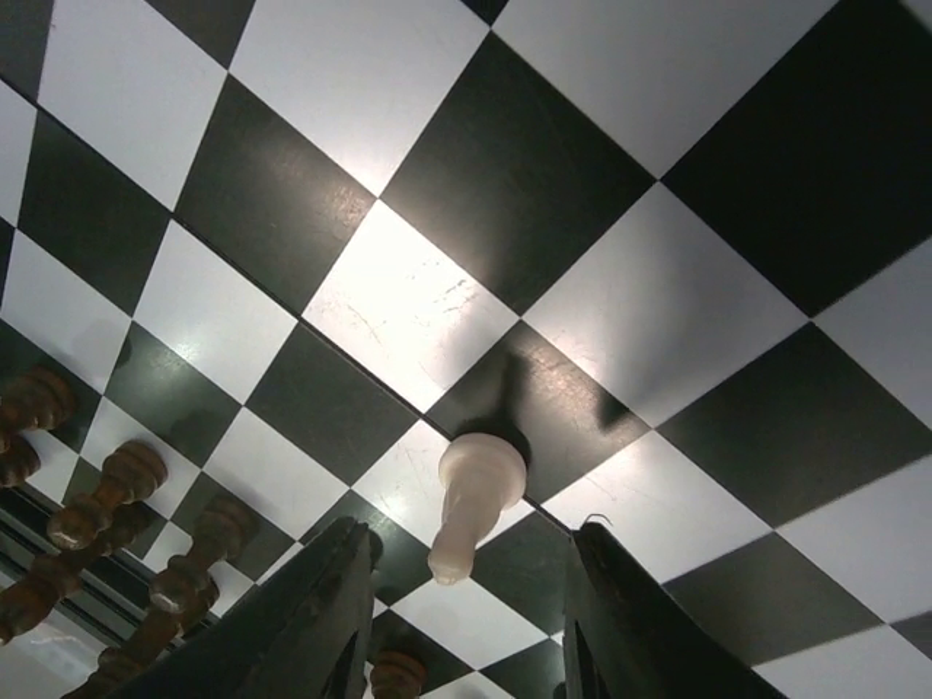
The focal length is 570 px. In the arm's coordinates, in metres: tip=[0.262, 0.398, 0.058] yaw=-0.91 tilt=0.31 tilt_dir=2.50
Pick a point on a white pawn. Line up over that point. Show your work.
White pawn: pixel (484, 472)
Going straight down, the gripper lands at: (472, 550)
Error right in the picture ≈ -0.003 m
Error up in the picture ≈ 0.003 m
Picture right, in the arm's axes = (cos(yaw), sin(yaw)) = (cos(-0.91), sin(-0.91)) = (0.614, -0.790)
Picture up, in the arm's axes = (-sin(yaw), cos(yaw)) = (0.790, 0.614)
Move = error right · picture right + error up · picture up = -0.003 · (0.614, -0.790) + 0.003 · (0.790, 0.614) = (0.001, 0.004) m
Target = tip + move = (0.262, 0.398) + (0.001, 0.004) = (0.263, 0.402) m
Distance to move = √(0.001² + 0.004²) = 0.004 m
Lined up before moving (within 0.02 m)? 0.004 < 0.02, so yes
